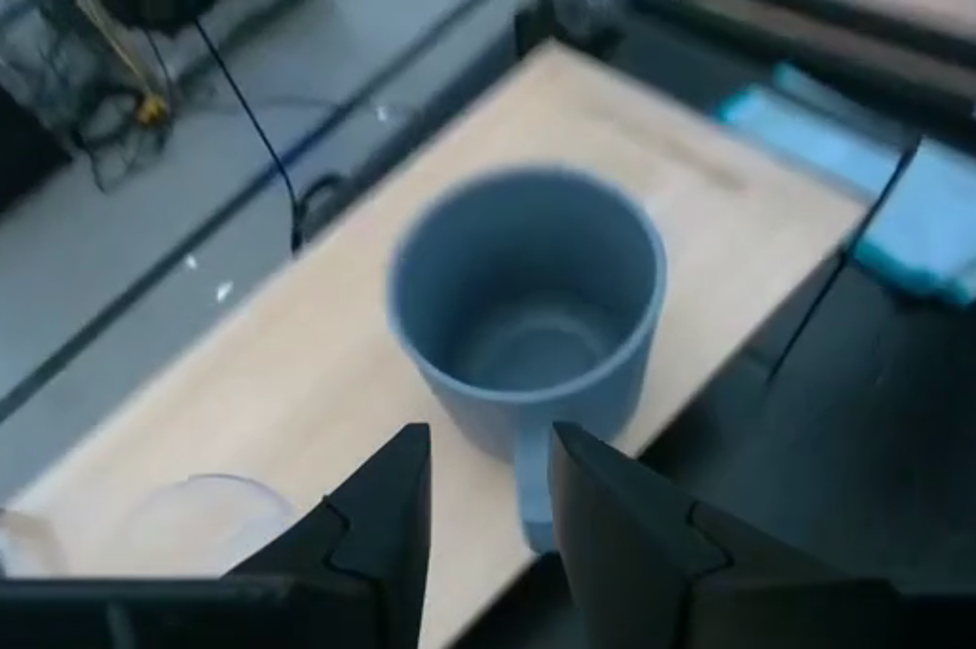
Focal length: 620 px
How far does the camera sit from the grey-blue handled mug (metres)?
0.233 meters.
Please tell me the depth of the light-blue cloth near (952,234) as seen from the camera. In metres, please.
0.385 meters.
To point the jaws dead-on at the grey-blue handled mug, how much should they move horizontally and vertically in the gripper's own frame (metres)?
Right by 0.025 meters; up by 0.006 meters.
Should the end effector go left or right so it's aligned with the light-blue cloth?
Right.
